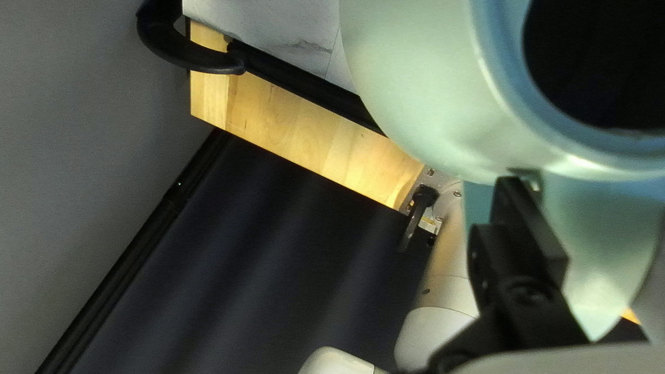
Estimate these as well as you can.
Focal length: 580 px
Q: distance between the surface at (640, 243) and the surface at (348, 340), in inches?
29.9 inches or so.
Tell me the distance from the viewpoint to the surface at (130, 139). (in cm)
I'd say 68.5 centimeters.
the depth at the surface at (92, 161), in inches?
The depth is 24.5 inches.
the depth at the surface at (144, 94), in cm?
It's roughly 67.0 centimeters from the lens.
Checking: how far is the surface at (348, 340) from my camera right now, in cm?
Somewhere near 85.2 centimeters.
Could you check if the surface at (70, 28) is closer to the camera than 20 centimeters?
nope
